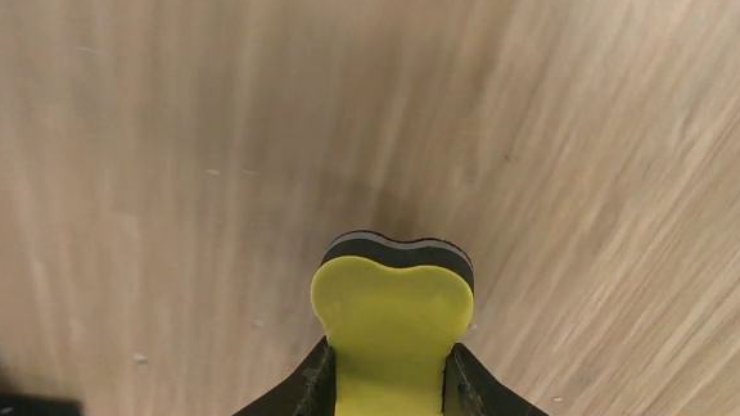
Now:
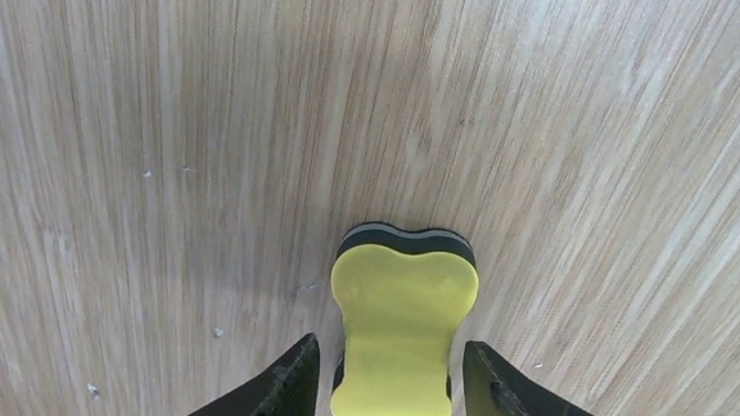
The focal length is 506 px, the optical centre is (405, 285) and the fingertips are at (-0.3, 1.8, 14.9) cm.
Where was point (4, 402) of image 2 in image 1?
[64, 357]
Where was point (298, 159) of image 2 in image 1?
[351, 173]
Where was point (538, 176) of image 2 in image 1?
[577, 217]
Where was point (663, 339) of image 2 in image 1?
[688, 392]
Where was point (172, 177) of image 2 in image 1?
[236, 177]
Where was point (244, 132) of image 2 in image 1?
[305, 146]
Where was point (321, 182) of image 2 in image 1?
[370, 197]
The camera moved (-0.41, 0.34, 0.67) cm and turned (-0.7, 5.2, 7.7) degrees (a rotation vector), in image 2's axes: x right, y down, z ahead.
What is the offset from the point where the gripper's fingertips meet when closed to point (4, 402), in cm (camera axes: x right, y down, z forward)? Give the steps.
In image 1: (64, 357)
Lens distortion: small
With the camera's turn undone = (64, 357) rotated by (0.7, -5.2, -7.7) degrees = (7, 407)
Parallax in y = 407 - 402 = 5 px, too small to triangulate
Depth by eye ≈ 18.9 cm
Right of the camera ≈ -15.2 cm
Down from the camera ≈ 4.4 cm
Offset = (right, down, depth) - fingertips = (-15.2, 4.4, 18.9) - (-0.3, 1.8, 14.9) = (-14.9, 2.6, 4.0) cm
Would closing now pinch that exact spot? no
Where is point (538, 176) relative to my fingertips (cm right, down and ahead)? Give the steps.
In image 1: (577, 217)
Lens distortion: small
With the camera's turn undone = (577, 217) rotated by (0.7, -5.2, -7.7) degrees = (517, 194)
Parallax in x = 517 - 538 = -21 px
Pixels from centre = 517 - 405 = 112 px
Depth = (focal length × move right - pixels from centre × move ahead) / parallax = (506 × (-0.41) - 112 × 0.67) / (-21) = (-207.46 - 75.04) / (-21) = -282.5 / (-21) = 13.5 cm
Right of the camera = (x - centre x) × depth / focal length = (538 - 405) × 13.5 / 506 = 3.5 cm
Down from the camera = (y - centre y) × depth / focal length = (176 - 285) × 13.5 / 506 = -2.9 cm
Offset = (right, down, depth) - fingertips = (3.5, -2.9, 13.5) - (-0.3, 1.8, 14.9) = (3.8, -4.7, -1.4) cm
Would closing now pinch that exact spot? no
